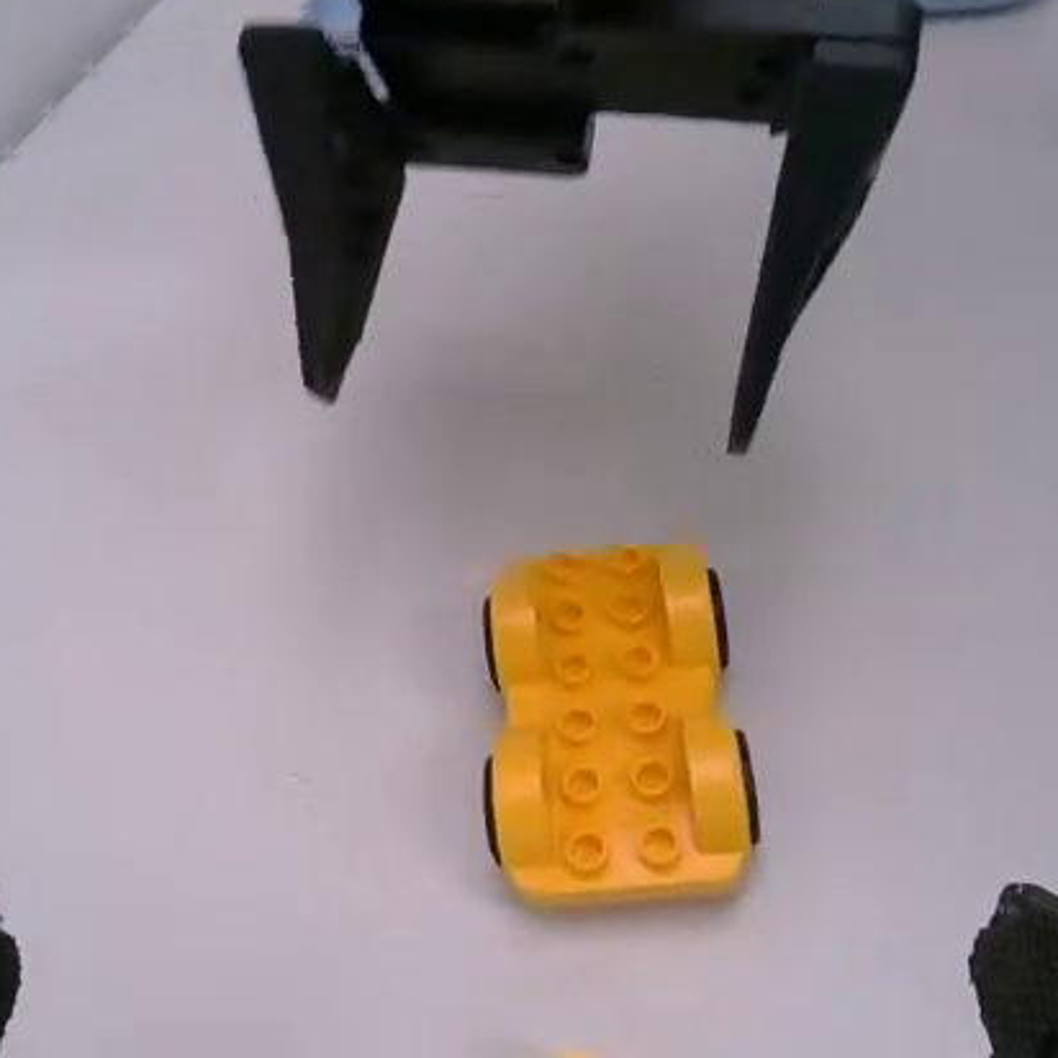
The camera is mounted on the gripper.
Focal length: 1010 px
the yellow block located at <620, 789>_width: 2.1 inches
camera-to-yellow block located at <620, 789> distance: 9.1 inches
